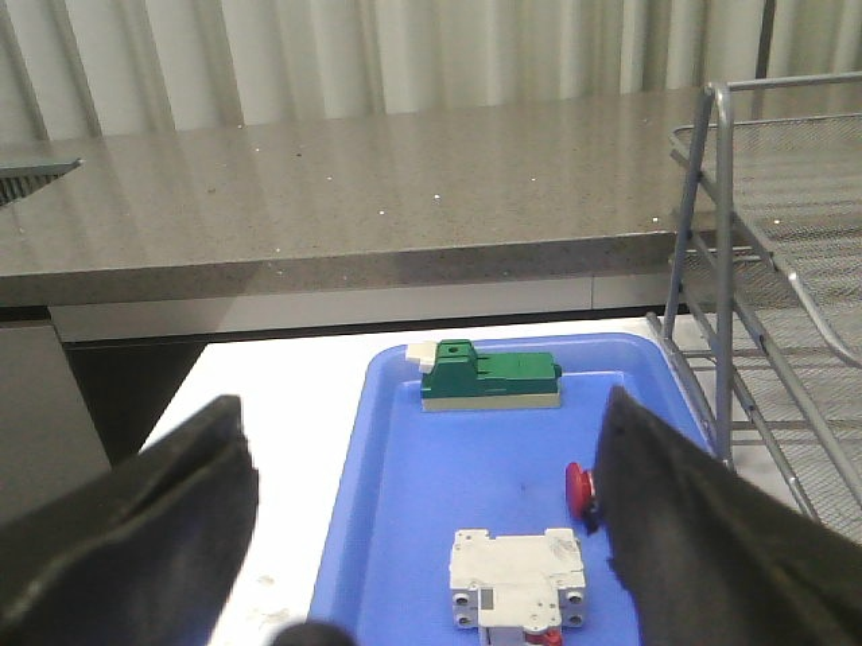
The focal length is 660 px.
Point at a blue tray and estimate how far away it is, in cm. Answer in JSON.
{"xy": [392, 512], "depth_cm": 48.0}
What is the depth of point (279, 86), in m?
1.235
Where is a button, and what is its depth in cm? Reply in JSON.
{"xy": [579, 491], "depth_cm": 44.2}
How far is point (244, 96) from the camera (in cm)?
122.9
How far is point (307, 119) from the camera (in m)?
1.272
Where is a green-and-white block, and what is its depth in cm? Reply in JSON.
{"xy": [488, 378], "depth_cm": 56.0}
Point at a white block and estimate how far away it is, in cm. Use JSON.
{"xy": [519, 580], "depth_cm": 37.6}
